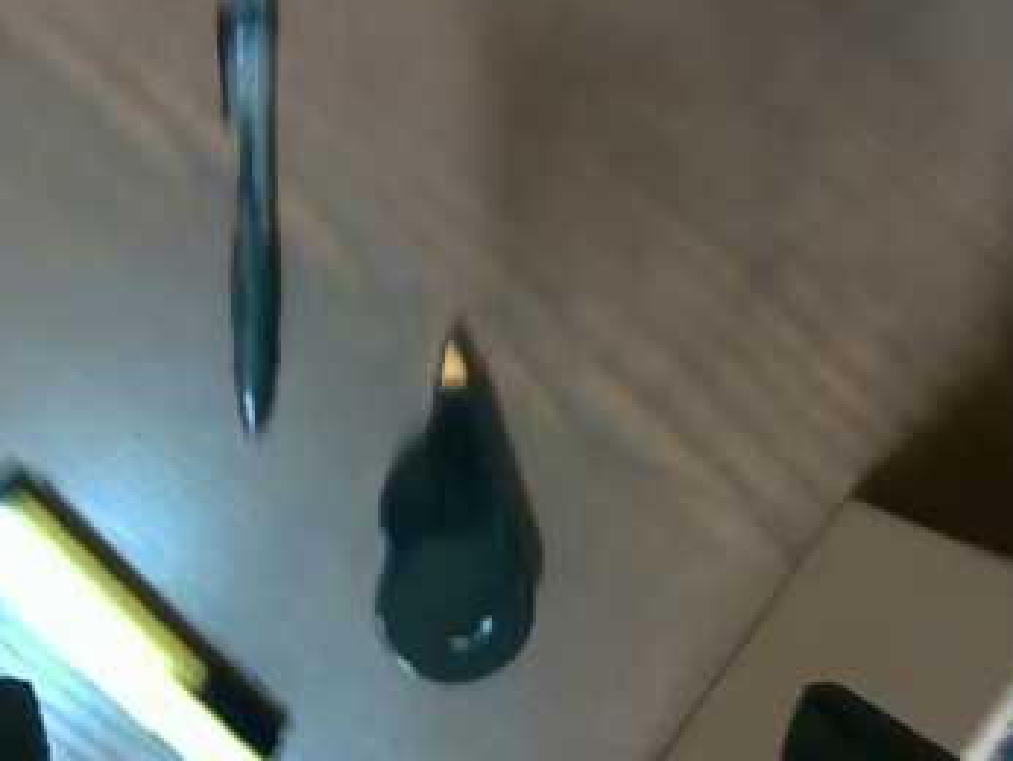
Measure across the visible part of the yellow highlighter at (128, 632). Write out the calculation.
Physical span ≈ 2.8 cm
Endpoints: (87, 675), (159, 602)
Span in pixels = sqrt((159 - 87)^2 + (675 - 602)^2) = 103 px
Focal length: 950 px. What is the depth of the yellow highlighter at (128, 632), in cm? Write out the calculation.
Depth = focal length * physical span / span in pixels = 950 * 2.8 / 103 = 25.8 cm
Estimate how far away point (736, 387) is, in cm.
28.6
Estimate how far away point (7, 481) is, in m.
0.279
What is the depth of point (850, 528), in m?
0.280
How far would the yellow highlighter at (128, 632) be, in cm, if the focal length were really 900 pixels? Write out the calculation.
Depth = focal length * physical span / span in pixels = 900 * 2.8 / 103 = 24.5 cm
